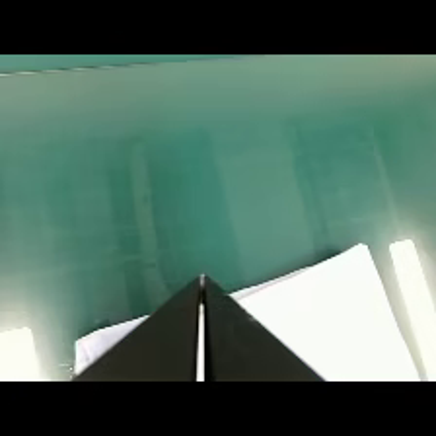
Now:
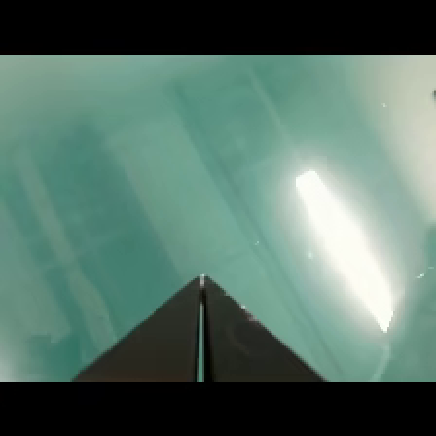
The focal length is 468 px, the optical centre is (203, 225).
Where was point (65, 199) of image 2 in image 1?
[258, 209]
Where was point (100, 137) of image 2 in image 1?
[297, 162]
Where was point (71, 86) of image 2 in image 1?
[281, 113]
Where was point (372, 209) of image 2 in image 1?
out of view
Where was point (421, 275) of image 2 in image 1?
out of view
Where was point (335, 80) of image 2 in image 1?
out of view
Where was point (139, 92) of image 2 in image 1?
[337, 131]
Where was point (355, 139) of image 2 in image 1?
out of view
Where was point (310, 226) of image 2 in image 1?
out of view
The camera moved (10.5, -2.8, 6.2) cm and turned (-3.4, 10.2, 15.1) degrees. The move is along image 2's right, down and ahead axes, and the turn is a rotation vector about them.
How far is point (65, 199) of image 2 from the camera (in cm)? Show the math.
Match in image 1: (258, 209)
Lens distortion: small
Corrected for the turn = (258, 209) rotated by (3.4, -10.2, -15.1) degrees = (166, 179)
Shift in x = 166 − 65 = 101 px
Pixels from centre = 166 − 203 = -37 px
Depth = (focal length × move right − pixels from centre × move ahead) ÷ shift = (468 × 10.5 − (-37) × 6.2) ÷ 101 = (4914 − (-229.4)) ÷ 101 = 5143.4 ÷ 101 = 50.9 cm
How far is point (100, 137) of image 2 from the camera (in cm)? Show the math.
Match in image 1: (297, 162)
Lens distortion: small
Corrected for the turn = (297, 162) rotated by (3.4, -10.2, -15.1) degrees = (191, 124)
Shift in x = 191 − 100 = 91 px
Pixels from centre = 191 − 203 = -12 px
Depth = (focal length × move right − pixels from centre × move ahead) ÷ shift = (468 × 10.5 − (-12) × 6.2) ÷ 91 = (4914 − (-74.4)) ÷ 91 = 4988.4 ÷ 91 = 54.8 cm
